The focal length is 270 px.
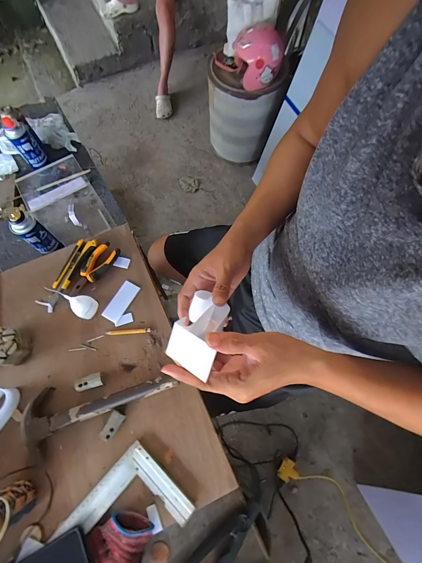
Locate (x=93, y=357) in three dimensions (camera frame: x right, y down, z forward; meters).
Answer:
(-0.241, 0.155, 0.554)

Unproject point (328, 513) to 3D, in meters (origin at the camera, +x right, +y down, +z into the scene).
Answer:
(0.465, 0.913, 1.065)

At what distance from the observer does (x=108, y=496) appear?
18.31 inches

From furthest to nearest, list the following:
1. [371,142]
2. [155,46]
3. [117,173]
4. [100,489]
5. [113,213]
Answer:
[155,46] > [117,173] > [113,213] > [100,489] > [371,142]

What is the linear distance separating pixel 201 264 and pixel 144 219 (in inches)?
47.91

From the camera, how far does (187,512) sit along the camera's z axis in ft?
1.48

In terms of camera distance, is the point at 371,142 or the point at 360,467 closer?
the point at 371,142

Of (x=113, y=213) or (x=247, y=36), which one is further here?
(x=247, y=36)

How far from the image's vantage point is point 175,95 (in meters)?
1.84

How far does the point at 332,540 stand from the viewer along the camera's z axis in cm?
102.6

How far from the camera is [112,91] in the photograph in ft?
6.23

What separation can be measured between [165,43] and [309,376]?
7.244 ft

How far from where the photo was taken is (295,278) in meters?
0.40

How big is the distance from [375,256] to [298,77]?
1.23 metres

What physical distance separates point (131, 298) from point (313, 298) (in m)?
0.39

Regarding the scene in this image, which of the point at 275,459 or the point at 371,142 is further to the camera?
the point at 275,459

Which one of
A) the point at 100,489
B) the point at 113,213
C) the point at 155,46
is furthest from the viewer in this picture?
the point at 155,46

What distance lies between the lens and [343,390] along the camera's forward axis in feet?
1.01

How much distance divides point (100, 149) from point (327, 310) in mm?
1815

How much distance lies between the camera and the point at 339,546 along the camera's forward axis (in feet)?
3.34

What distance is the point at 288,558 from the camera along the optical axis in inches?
40.43

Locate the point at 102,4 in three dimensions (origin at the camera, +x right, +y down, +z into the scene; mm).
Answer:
(-717, -1833, 1789)

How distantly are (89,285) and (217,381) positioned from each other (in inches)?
16.82
